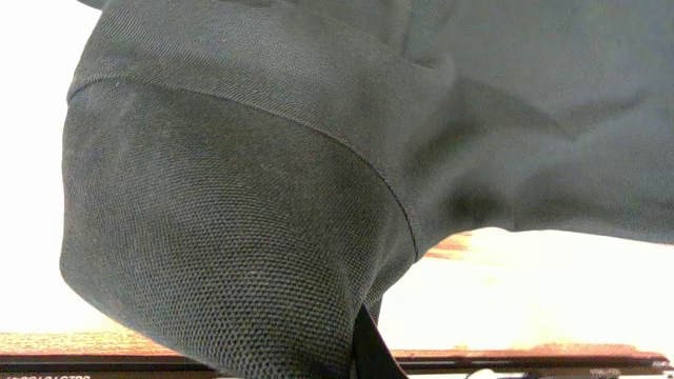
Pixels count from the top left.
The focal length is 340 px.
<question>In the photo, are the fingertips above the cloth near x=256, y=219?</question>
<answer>no</answer>
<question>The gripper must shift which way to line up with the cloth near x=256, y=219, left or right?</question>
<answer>left</answer>
